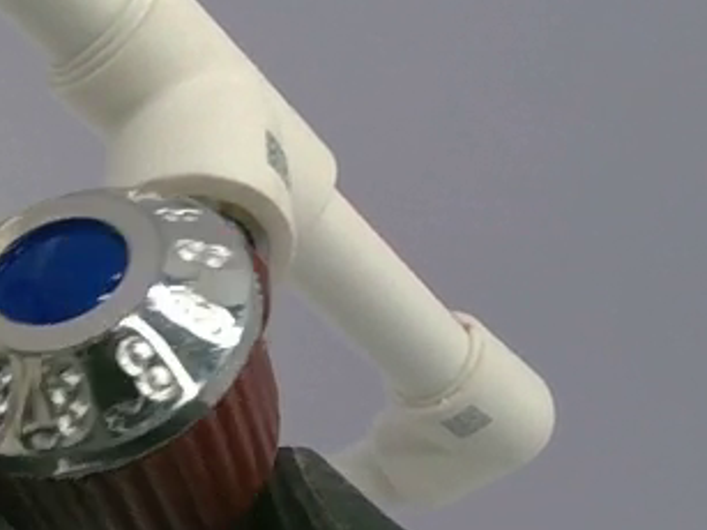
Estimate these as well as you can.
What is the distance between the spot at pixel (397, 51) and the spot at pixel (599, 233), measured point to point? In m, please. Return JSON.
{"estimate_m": 0.141}
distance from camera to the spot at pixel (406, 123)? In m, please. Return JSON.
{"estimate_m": 0.510}
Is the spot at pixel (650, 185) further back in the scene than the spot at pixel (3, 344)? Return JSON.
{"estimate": true}
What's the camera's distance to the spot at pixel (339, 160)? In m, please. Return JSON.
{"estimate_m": 0.518}
